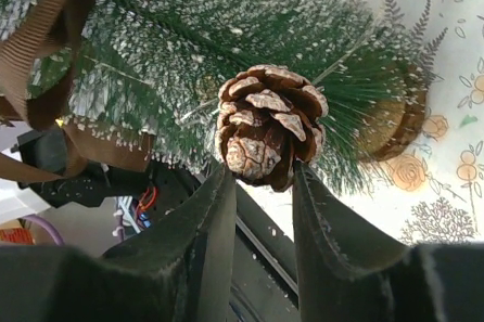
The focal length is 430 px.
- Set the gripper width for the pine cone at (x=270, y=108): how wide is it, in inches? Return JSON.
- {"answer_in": 1.3}
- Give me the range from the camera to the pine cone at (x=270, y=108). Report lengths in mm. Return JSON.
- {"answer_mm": 132}
